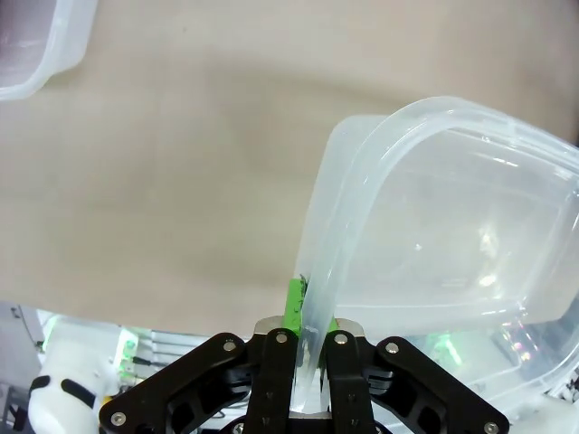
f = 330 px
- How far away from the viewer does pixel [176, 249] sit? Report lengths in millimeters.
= 333
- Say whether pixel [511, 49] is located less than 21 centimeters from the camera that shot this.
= No
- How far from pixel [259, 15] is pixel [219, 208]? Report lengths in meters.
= 0.189
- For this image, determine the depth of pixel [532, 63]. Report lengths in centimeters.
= 30.5
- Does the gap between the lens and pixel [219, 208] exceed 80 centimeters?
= No
